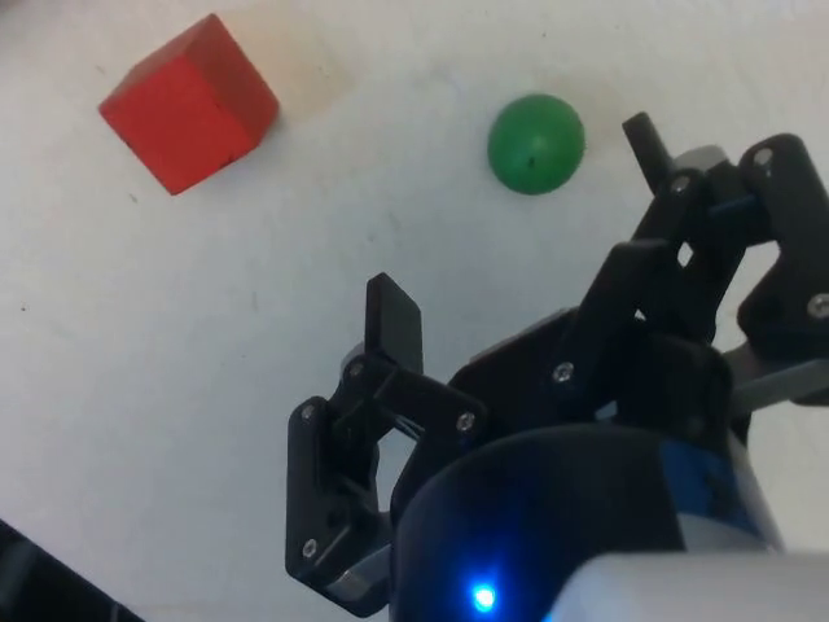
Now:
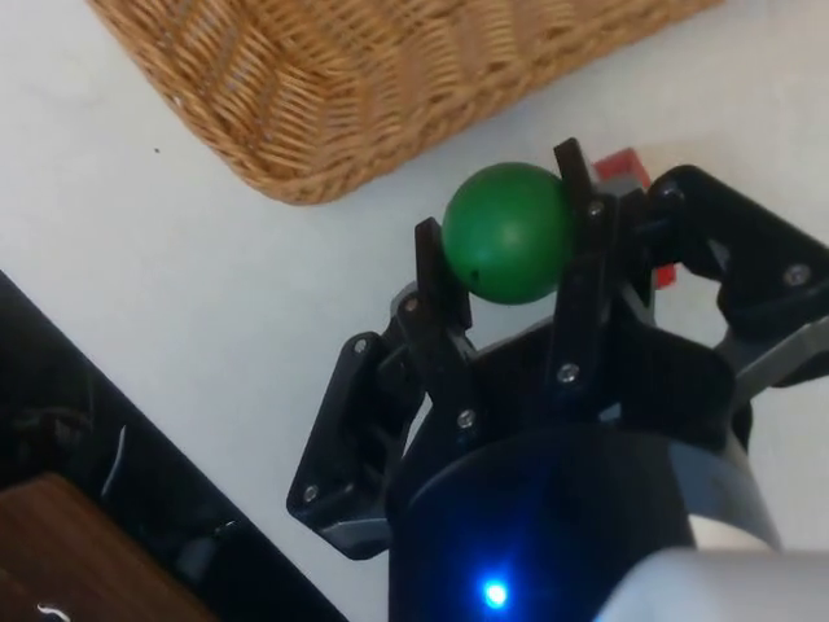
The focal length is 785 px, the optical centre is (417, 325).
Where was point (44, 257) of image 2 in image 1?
out of view
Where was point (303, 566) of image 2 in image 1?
[22, 528]
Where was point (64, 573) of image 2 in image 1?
out of view
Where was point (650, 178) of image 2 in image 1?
[239, 46]
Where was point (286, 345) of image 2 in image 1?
out of view
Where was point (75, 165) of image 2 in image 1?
out of view
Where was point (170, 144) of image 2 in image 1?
out of view
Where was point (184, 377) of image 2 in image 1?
out of view
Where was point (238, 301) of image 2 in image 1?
out of view
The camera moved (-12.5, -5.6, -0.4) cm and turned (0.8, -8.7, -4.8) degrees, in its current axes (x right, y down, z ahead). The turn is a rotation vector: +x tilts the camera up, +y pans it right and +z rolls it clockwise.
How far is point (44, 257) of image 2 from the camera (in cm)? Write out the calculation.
Same point in image 1: out of view, so can't triangulate
Depth ≈ 49.9 cm
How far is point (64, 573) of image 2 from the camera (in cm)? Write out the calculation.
Same point in image 1: out of view, so can't triangulate
Depth ≈ 82.4 cm
